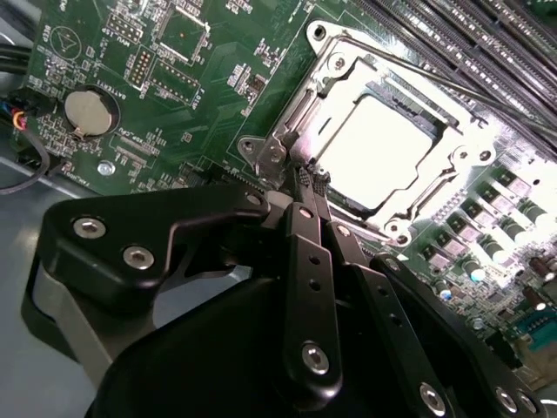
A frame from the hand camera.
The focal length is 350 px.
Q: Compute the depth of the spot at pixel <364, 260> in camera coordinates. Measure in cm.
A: approx. 11.5 cm
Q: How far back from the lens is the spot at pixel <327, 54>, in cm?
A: approx. 13.4 cm
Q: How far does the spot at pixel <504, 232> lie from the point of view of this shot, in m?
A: approx. 0.178 m
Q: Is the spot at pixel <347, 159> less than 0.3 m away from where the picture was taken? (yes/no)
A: yes
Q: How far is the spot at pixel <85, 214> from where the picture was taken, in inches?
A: approx. 3.0 in
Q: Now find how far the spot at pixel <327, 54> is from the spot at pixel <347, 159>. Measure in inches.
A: approx. 1.7 in
